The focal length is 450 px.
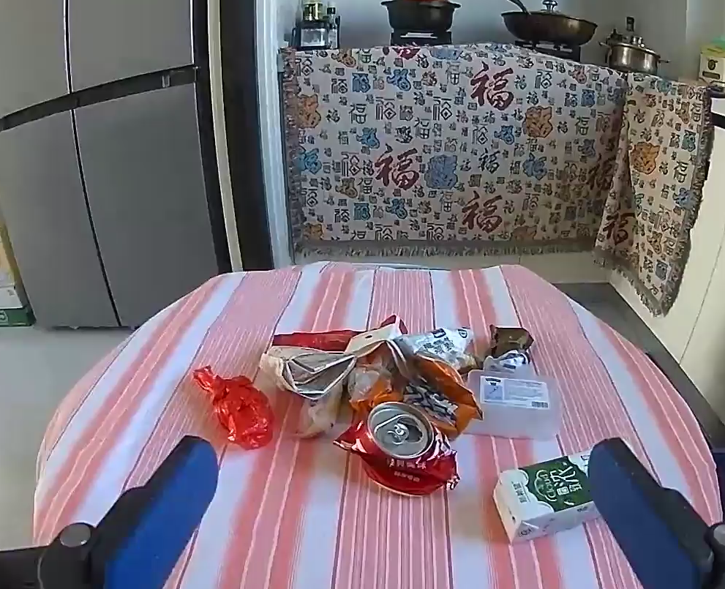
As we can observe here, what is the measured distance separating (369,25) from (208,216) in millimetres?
910

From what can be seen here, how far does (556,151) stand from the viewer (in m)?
1.110

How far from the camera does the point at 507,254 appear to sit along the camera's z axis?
1251 mm

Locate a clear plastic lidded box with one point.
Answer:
(516, 402)

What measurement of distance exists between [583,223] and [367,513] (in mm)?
1171

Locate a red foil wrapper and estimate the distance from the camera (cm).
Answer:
(409, 470), 33.3 cm

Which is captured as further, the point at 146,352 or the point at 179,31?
the point at 179,31

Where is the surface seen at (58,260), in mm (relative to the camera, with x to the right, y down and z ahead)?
(-1076, -121, 1310)

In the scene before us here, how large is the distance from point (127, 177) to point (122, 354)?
0.889 m

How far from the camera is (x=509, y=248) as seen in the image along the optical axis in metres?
1.243

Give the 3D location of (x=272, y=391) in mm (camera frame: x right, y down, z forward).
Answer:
(-91, 96, 435)

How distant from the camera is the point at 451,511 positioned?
12.35 inches

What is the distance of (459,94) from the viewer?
1.058 metres

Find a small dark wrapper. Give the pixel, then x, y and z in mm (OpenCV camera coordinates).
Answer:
(511, 343), at (163, 54, 470)

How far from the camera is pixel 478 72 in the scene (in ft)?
3.367

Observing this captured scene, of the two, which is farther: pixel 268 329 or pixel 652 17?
pixel 652 17

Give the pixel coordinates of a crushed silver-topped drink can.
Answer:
(401,432)

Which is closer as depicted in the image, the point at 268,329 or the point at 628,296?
the point at 268,329

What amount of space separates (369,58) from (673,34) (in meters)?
1.050

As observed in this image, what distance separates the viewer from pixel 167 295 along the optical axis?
1331 millimetres

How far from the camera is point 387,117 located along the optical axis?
1.105m

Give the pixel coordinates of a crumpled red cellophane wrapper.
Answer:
[236,407]
